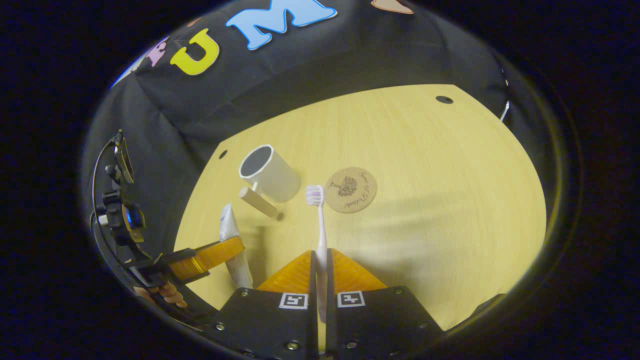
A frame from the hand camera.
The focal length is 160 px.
Depth estimate for pixel (209, 180), please. [inches]
Answer:
20.9
What distance is there between pixel (264, 250) and pixel (334, 106) in inches?
Answer:
20.0
Tell me how far into the scene pixel (264, 250) sits, measured from the camera. [inches]
Answer:
9.6
